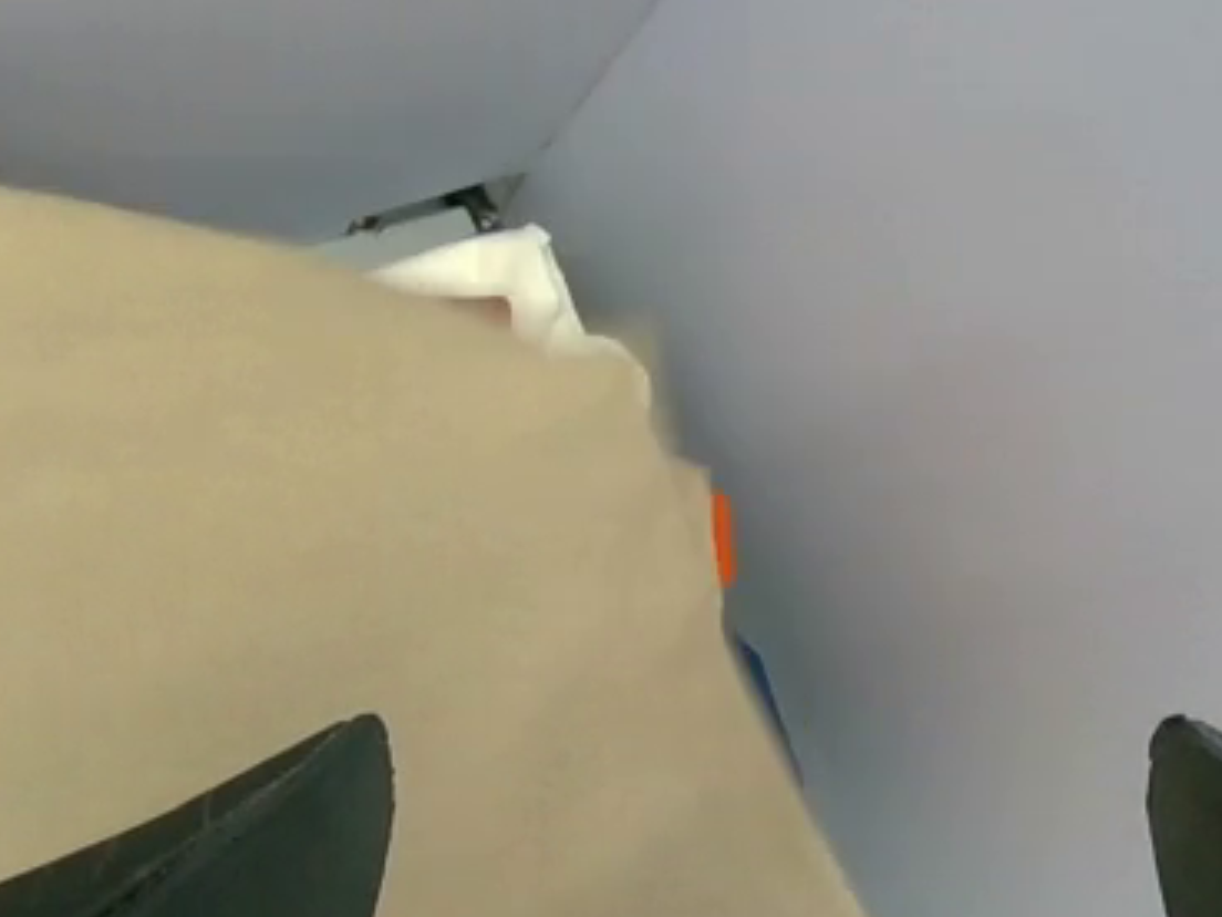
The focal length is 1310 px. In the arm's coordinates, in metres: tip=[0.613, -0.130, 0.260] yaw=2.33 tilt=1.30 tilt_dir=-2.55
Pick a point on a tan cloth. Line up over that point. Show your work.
Tan cloth: pixel (81, 500)
Spot straight below the gripper: (441, 891)
Gap right in the picture ≈ -0.072 m
Gap up in the picture ≈ 0.066 m
Picture right, in the arm's axes = (cos(yaw), sin(yaw)) = (cos(2.33), sin(2.33)) = (-0.688, 0.725)
Picture up, in the arm's axes = (-sin(yaw), cos(yaw)) = (-0.725, -0.688)
Move = gap right · picture right + gap up · picture up = -0.072 · (-0.688, 0.725) + 0.066 · (-0.725, -0.688) = (0.002, -0.098) m
Goal = tip + move = (0.613, -0.130) + (0.002, -0.098) = (0.615, -0.228) m
Distance to move = √(0.002² + (-0.098)²) = 0.098 m
Lined up to begin with (within 0.02 m)? 0.098 ≥ 0.02, so no
